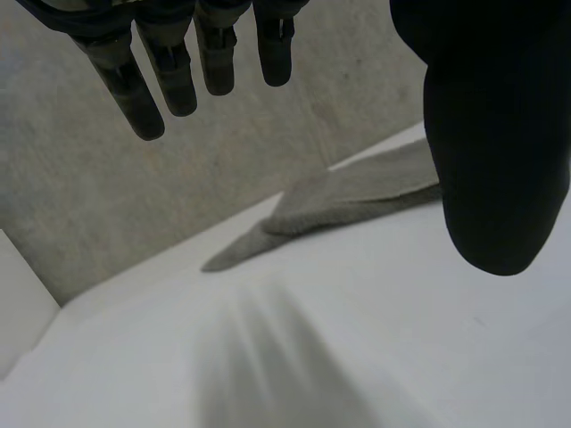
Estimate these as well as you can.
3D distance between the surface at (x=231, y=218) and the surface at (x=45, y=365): 36.6 cm
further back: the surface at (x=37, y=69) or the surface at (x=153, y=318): The surface at (x=37, y=69)
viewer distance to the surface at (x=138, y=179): 61.4 cm
